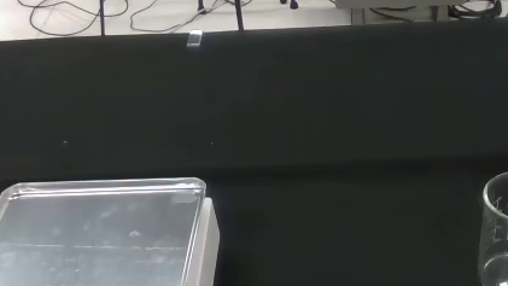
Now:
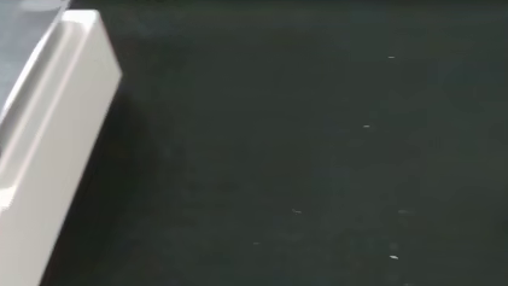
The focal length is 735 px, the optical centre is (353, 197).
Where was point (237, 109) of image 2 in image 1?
[295, 250]
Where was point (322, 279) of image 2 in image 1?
out of view
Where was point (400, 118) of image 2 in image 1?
[399, 250]
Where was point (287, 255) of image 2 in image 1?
out of view
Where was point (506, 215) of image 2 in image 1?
out of view
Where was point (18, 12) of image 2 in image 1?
[171, 204]
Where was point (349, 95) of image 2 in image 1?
[365, 237]
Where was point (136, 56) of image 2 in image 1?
[224, 218]
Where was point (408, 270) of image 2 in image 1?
out of view
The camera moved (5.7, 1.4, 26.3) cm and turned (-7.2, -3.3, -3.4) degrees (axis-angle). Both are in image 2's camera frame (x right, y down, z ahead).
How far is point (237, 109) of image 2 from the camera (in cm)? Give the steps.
Same point in image 1: (295, 250)
Lens distortion: small
With the camera's turn undone = (295, 250) rotated by (7.2, 3.3, 3.4) degrees = (337, 155)
Parallax in x = 337 - 237 = 100 px
Pixels from centre = 337 - 353 = -16 px
Depth = (focal length * move right - pixels from centre * move ahead) / parallax = (735 * 5.7 - (-16) * 26.3) / 100 = (4189.5 - (-420.8)) / 100 = 4610.3 / 100 = 46.1 cm
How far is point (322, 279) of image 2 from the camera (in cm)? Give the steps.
Same point in image 1: out of view, so can't triangulate
Estimated depth ~ 36.6 cm
